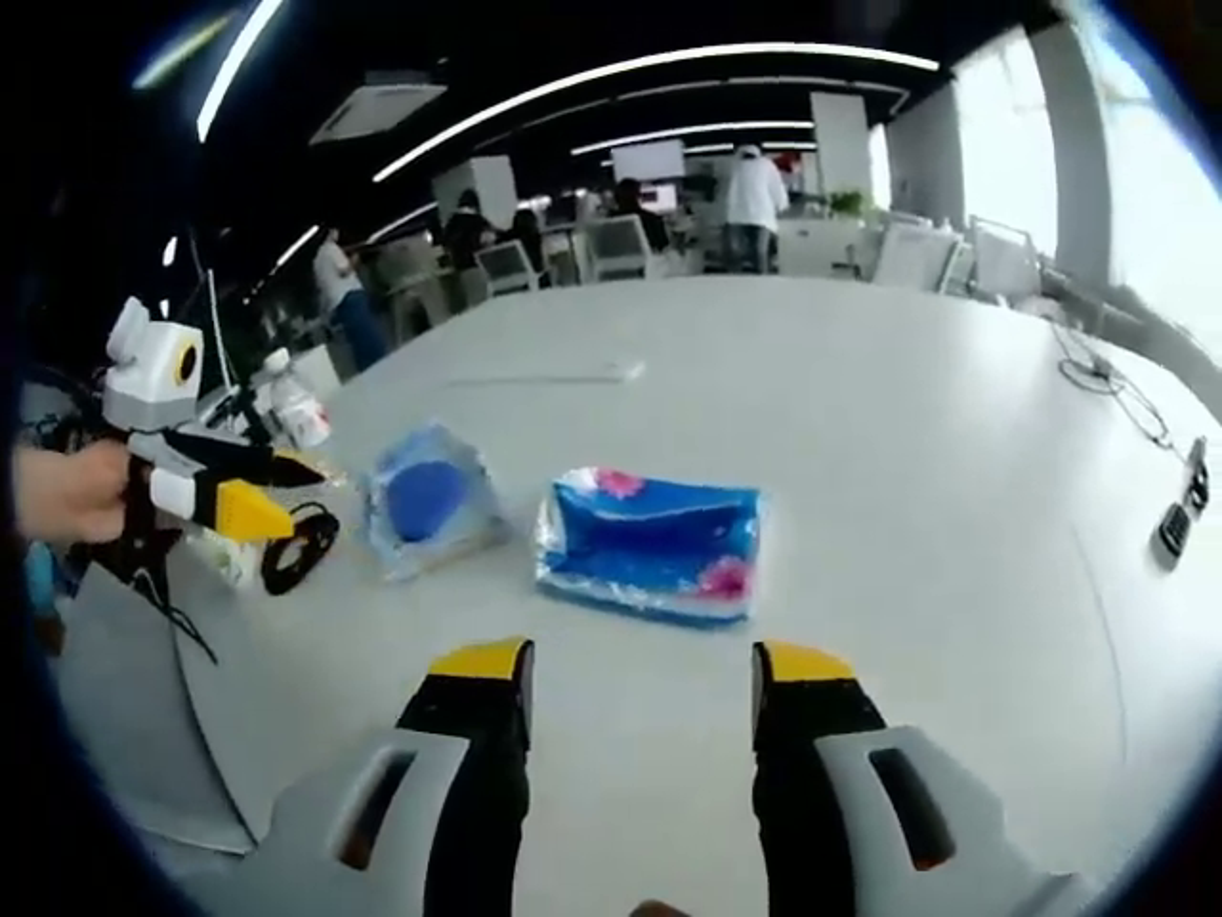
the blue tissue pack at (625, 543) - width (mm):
133
